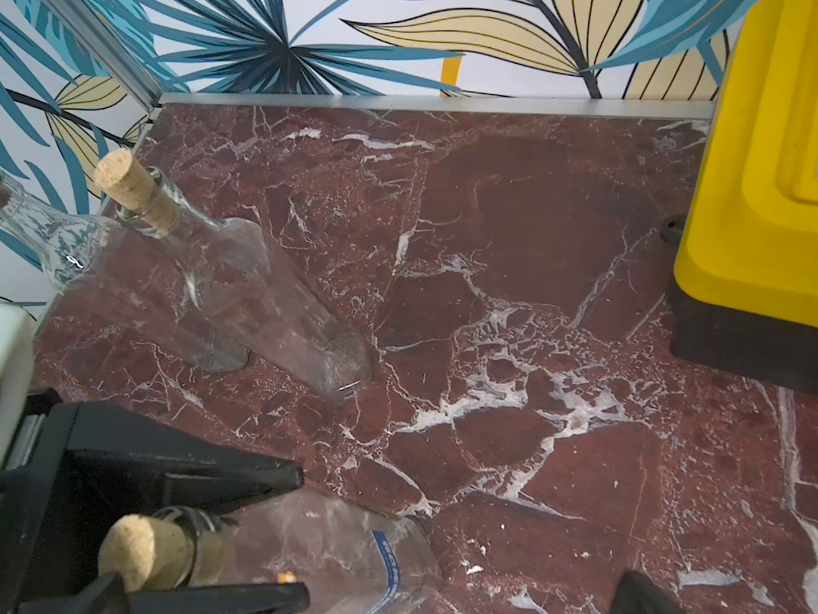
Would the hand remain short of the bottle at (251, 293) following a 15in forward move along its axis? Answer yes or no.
no

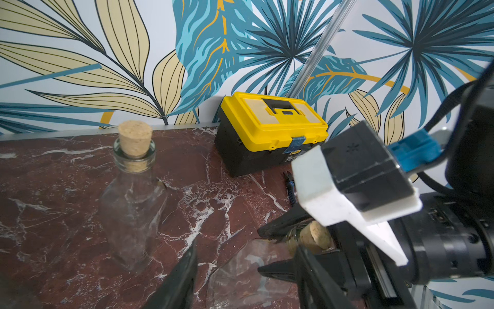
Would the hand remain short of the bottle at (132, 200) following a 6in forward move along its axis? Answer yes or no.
no

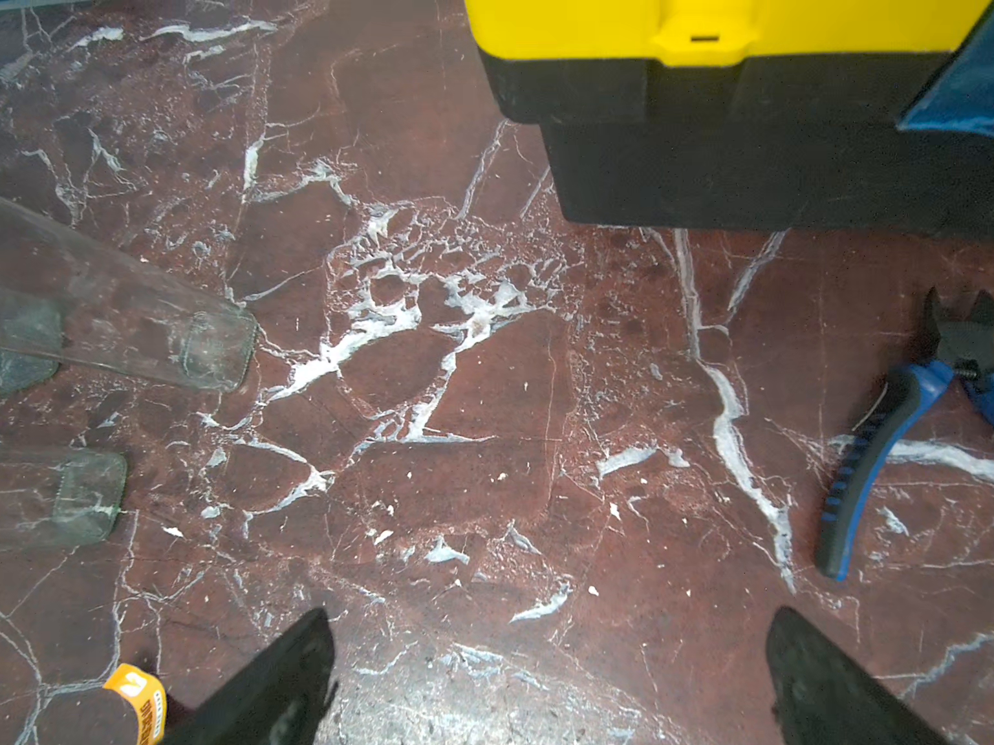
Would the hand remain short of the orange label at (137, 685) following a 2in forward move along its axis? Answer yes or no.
yes

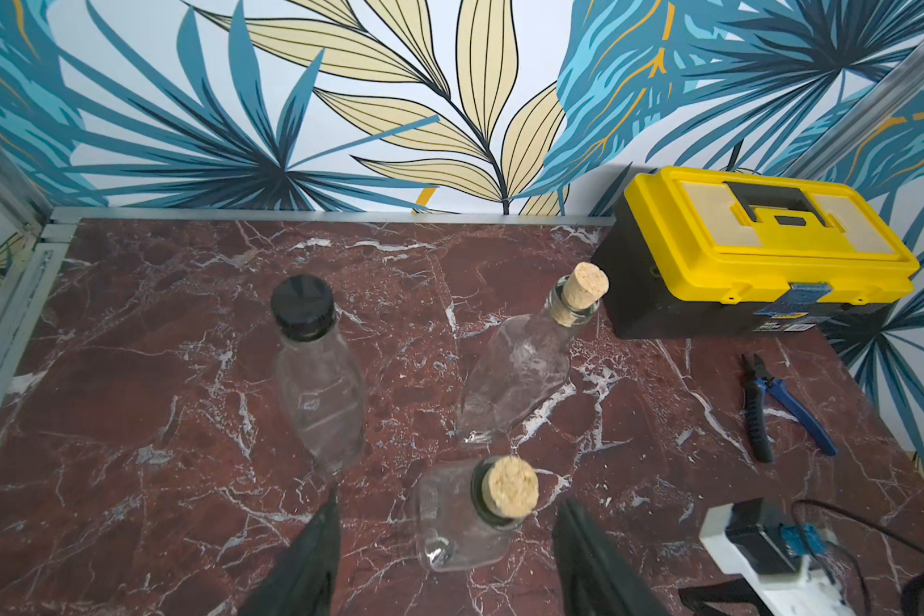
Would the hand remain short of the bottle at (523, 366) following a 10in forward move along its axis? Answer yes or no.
no

